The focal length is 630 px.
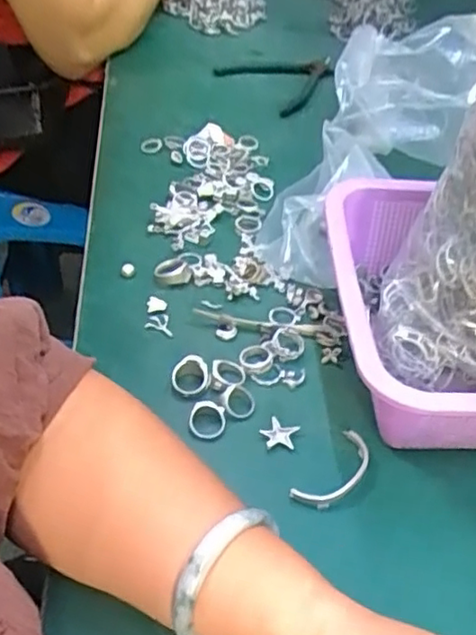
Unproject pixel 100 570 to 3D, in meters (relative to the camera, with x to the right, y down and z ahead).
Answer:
(-0.066, 0.121, 0.288)

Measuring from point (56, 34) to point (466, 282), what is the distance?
1.853ft

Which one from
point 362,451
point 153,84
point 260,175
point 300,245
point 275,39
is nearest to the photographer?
point 362,451

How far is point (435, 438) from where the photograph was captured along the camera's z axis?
377mm

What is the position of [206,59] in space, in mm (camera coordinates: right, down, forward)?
(-33, -283, 790)

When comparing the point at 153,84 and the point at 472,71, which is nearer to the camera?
the point at 472,71

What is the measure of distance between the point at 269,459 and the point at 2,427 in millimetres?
176

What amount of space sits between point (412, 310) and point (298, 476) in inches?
4.88

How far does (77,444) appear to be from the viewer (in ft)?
0.978

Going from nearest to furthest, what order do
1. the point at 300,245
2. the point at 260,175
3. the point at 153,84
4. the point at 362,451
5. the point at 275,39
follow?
the point at 362,451 → the point at 300,245 → the point at 260,175 → the point at 153,84 → the point at 275,39

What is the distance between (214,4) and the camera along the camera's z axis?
34.29 inches

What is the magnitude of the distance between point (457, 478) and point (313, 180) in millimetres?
273

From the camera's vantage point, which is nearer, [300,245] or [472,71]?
[300,245]

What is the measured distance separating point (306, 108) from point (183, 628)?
574mm

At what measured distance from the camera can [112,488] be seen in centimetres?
28.8

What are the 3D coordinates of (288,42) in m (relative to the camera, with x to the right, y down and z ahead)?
(0.067, -0.336, 0.874)

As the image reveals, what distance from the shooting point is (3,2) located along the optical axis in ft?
2.599

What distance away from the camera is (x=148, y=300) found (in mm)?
489

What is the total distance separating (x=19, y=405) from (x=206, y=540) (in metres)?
0.099

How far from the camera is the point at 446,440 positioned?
381mm

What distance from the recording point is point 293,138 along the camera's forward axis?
666 mm

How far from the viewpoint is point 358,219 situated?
0.474 meters

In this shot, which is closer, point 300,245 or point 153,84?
point 300,245
